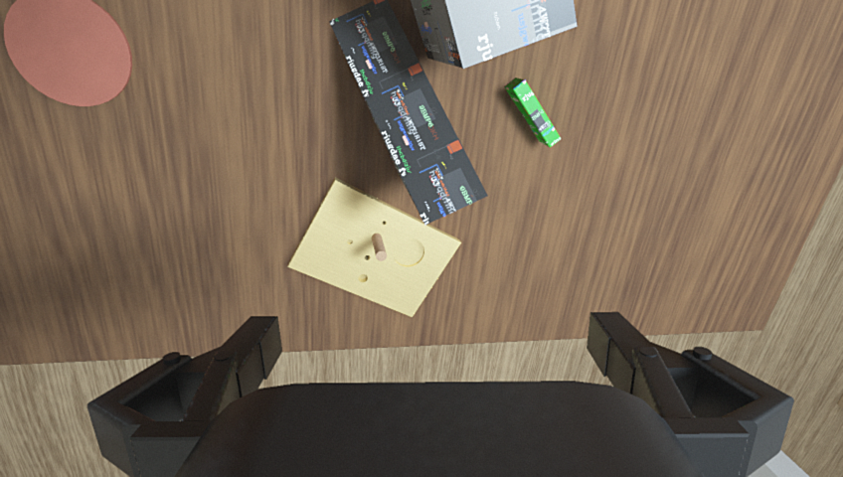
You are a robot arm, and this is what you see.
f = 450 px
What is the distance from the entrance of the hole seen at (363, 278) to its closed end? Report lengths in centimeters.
0.8
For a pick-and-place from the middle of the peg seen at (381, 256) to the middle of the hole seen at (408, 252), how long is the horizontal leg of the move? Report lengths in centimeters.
4.0
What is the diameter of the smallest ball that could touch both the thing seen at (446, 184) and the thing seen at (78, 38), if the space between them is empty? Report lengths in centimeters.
16.2
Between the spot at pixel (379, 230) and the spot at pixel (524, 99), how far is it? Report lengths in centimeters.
19.1
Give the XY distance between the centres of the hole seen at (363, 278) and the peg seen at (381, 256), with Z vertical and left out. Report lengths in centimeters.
5.0
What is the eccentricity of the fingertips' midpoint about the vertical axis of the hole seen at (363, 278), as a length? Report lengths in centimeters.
14.7
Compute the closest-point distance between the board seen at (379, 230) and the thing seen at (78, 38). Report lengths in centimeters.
18.7
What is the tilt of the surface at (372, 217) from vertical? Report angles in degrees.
90
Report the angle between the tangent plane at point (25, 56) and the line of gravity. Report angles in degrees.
90
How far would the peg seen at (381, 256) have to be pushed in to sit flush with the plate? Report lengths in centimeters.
4.3
